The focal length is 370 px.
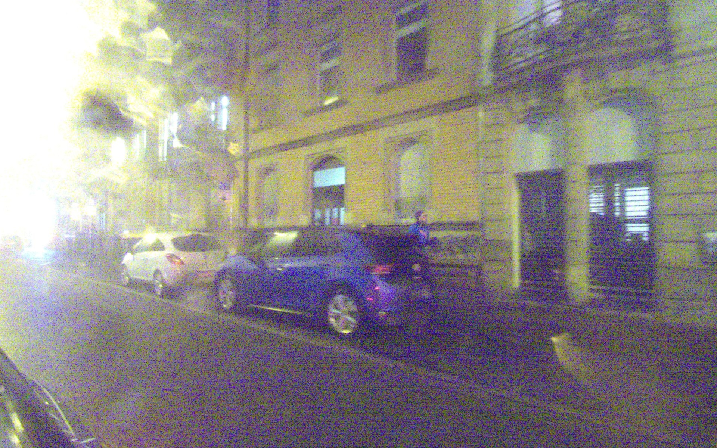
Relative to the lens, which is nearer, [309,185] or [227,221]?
[309,185]

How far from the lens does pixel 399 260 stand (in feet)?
16.0

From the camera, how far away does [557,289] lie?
25.2 feet

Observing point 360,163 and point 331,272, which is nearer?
point 331,272

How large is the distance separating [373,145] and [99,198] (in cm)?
2344

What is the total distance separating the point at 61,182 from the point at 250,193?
29.9 m

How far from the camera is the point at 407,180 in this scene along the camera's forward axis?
9.15 m

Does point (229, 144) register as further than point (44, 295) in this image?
Yes

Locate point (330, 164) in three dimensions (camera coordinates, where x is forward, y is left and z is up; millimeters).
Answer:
(10940, 655, 1668)

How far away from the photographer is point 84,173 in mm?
28460

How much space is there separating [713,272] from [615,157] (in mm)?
2169

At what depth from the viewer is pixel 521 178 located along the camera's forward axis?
784cm

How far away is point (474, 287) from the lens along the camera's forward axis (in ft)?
24.9

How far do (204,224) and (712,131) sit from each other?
15047 mm

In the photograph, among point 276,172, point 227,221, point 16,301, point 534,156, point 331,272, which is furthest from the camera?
point 227,221

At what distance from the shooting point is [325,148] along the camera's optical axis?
10890 mm

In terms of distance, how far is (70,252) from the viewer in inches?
1038

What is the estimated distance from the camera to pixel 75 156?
30.3 meters

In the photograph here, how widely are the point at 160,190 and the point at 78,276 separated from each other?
6127 millimetres

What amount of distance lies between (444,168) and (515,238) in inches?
82.6

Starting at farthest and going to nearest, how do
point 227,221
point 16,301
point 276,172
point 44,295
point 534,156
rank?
point 227,221, point 276,172, point 44,295, point 16,301, point 534,156

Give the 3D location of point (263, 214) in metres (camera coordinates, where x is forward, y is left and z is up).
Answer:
(13.08, 3.14, 0.30)

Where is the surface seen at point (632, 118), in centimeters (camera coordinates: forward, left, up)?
(625, -470, 169)
